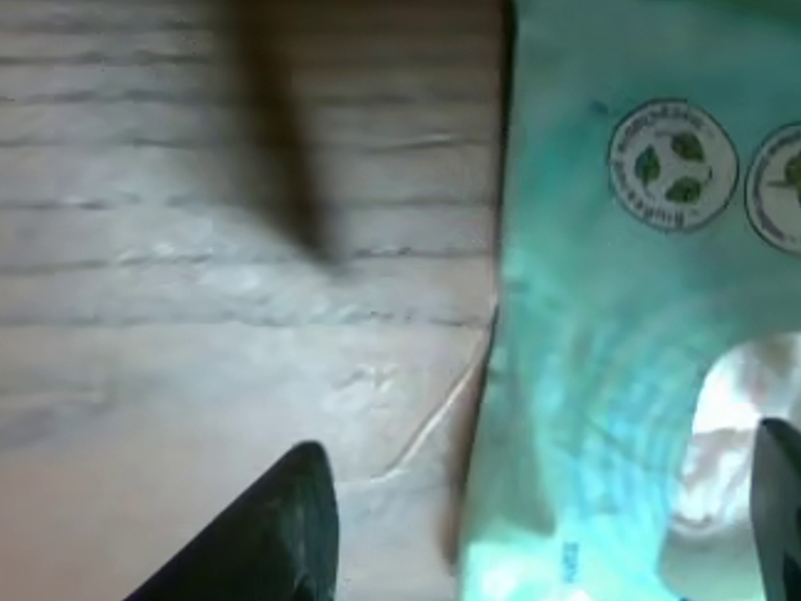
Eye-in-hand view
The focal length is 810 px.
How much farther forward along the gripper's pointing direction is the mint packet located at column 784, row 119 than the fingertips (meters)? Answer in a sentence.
For the fingertips to be even with the mint packet located at column 784, row 119, the arm must advance 0.025 meters.
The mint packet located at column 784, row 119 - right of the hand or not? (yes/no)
Yes.
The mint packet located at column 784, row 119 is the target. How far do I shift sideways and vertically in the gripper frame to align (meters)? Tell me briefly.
Go 0.033 meters right and 0.040 meters up.
